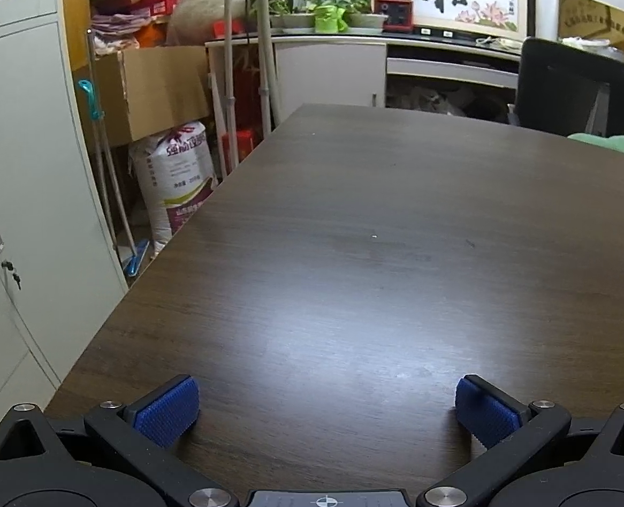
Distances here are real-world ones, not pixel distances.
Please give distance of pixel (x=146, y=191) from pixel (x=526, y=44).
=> around 147.9 centimetres
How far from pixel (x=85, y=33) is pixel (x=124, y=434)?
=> around 175.7 centimetres
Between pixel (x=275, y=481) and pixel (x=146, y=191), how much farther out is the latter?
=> around 134.7 centimetres
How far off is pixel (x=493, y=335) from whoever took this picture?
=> around 17.4 centimetres
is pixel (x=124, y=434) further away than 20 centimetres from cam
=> nope
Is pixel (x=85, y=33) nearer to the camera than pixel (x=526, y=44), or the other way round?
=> pixel (x=526, y=44)
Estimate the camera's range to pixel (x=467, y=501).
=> around 5.6 centimetres
